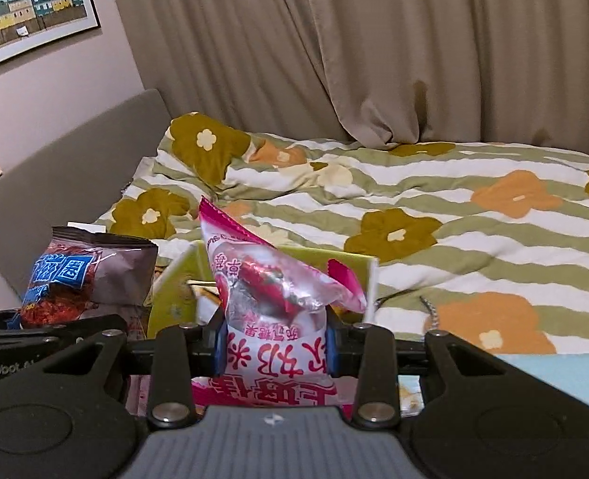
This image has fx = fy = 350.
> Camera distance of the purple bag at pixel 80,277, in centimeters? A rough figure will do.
Roughly 18 centimeters from the viewpoint.
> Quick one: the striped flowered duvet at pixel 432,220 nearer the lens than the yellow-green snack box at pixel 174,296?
no
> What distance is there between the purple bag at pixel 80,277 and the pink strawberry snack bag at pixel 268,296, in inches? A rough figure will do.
roughly 5 inches
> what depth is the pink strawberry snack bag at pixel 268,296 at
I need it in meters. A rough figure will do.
Somewhere near 0.12 meters.
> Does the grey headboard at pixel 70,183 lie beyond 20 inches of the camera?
yes
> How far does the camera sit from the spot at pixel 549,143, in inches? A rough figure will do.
It's about 43 inches away.
